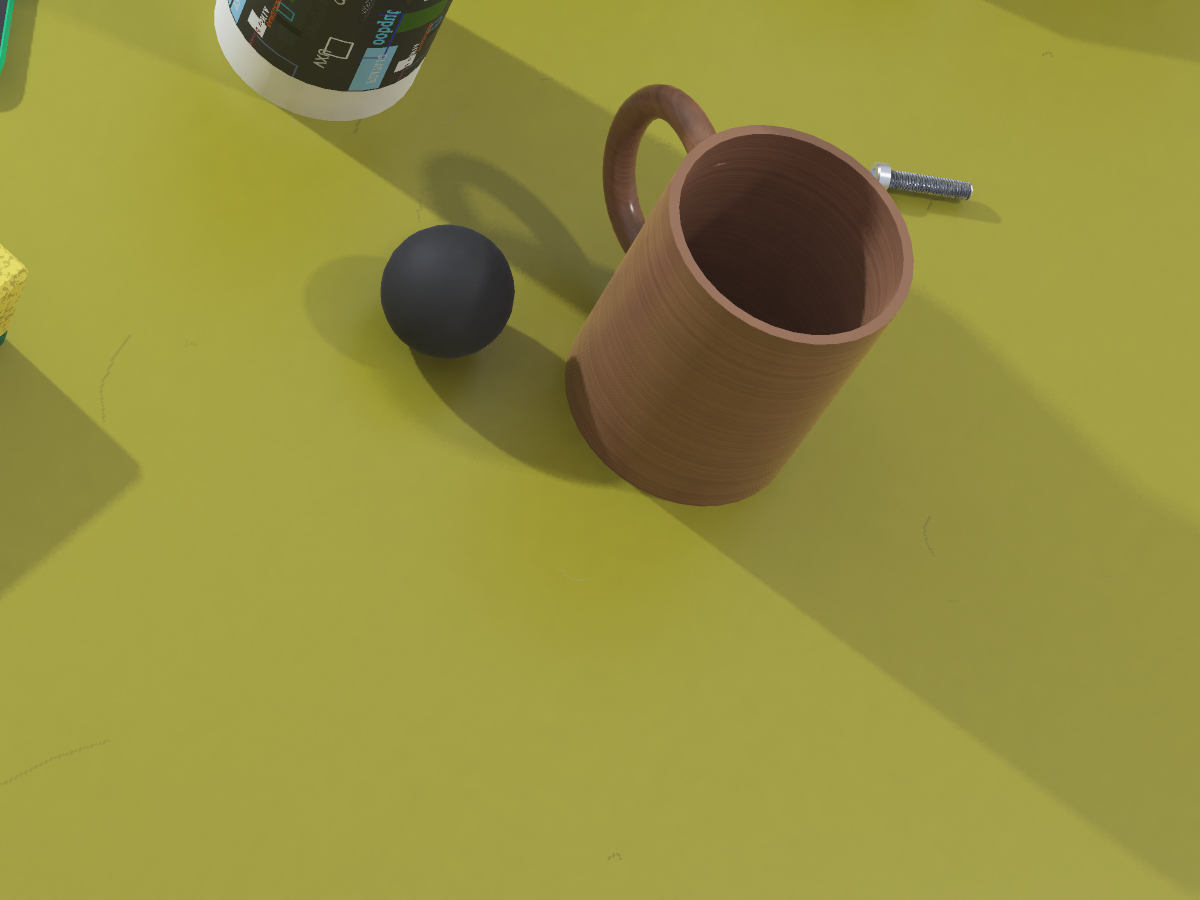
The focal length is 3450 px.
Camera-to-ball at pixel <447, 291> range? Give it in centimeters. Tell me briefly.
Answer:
The ball at pixel <447, 291> sits 96.7 centimetres from the camera.
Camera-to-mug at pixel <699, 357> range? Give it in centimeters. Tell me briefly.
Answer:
The mug at pixel <699, 357> sits 94.4 centimetres from the camera.
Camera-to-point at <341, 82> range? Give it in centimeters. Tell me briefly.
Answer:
The point at <341, 82> sits 101.2 centimetres from the camera.
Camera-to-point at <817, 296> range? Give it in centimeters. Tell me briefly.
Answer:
The point at <817, 296> sits 100.4 centimetres from the camera.
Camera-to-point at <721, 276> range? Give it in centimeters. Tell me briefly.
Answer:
The point at <721, 276> sits 102.1 centimetres from the camera.
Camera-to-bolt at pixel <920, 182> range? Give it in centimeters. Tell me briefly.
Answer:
The bolt at pixel <920, 182> sits 108.5 centimetres from the camera.
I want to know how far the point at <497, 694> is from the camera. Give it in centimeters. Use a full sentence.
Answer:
The distance from the camera to the point at <497, 694> is 94.5 centimetres.
